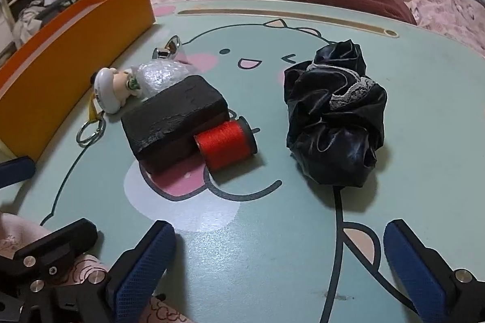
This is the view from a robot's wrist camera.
Question: Can I get the width of the black scrunchie at column 336, row 108?
Answer: 4.8 cm

Question: What distance is the black scrunchie at column 336, row 108 from the camera at?
Answer: 11.4 cm

